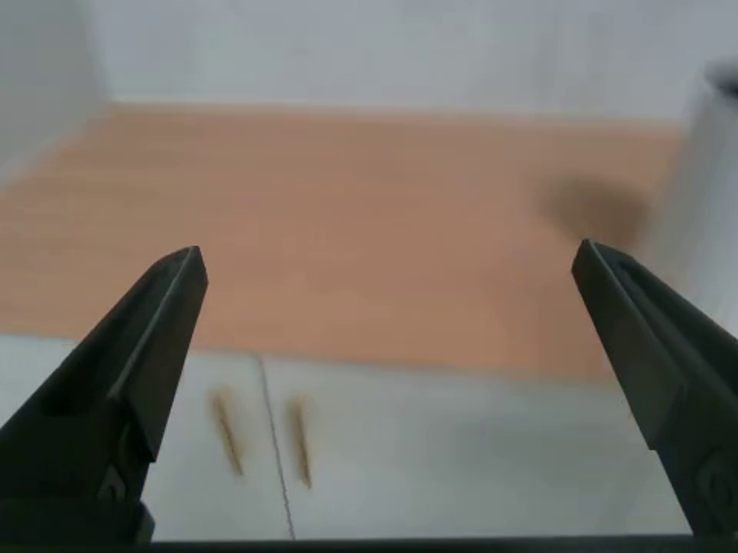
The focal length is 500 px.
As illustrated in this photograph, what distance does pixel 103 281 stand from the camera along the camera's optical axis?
0.504 metres

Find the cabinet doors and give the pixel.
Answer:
(255, 438)

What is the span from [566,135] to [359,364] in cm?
56.1

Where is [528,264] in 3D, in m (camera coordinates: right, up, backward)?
(0.163, 0.012, -0.526)

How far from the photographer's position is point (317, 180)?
2.202 ft

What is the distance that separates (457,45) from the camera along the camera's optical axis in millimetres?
818

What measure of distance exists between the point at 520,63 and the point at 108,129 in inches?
27.05

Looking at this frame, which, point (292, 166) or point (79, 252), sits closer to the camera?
point (79, 252)

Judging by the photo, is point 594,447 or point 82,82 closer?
point 594,447

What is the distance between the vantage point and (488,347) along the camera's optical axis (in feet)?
1.435

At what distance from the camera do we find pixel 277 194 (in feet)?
2.106

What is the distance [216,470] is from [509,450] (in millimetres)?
355

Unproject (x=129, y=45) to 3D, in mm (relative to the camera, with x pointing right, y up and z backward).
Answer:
(-413, 398, -846)

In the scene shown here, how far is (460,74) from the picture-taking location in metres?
0.849

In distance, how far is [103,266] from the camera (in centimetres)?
52.6

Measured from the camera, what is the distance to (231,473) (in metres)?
0.614

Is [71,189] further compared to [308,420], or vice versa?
[71,189]

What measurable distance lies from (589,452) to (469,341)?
8.25 inches
